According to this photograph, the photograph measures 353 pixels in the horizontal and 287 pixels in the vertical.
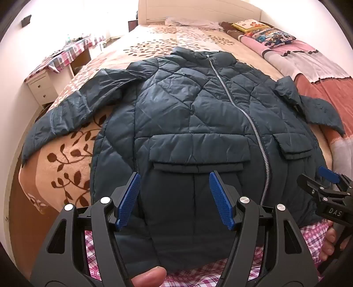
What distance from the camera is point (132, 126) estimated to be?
0.691 feet

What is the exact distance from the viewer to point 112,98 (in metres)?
0.241

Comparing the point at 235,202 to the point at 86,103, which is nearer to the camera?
the point at 235,202

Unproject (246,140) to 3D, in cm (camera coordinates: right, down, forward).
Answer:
(11.1, -0.1, 18.7)

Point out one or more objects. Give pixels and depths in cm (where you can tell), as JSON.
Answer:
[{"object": "flap pocket", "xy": [198, 154], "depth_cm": 17.8}, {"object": "dark teal quilted jacket", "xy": [188, 115], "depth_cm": 21.8}, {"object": "checked cloth", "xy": [66, 53]}, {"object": "bed", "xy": [73, 154], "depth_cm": 20.8}, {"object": "white nightstand", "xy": [42, 88]}]

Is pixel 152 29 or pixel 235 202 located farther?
pixel 152 29

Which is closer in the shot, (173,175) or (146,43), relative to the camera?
(173,175)

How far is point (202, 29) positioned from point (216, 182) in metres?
1.476

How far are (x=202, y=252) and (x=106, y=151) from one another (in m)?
0.217

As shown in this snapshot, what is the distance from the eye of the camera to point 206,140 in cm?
18.8

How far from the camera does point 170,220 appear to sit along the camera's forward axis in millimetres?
158

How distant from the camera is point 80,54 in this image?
46.15 inches

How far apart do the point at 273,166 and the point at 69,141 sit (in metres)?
0.396

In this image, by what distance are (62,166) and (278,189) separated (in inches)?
15.65

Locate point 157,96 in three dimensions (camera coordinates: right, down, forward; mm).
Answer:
(-34, -84, 245)

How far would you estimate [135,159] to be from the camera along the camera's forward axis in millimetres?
187

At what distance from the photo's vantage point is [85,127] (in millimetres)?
249

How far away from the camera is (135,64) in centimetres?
34.6
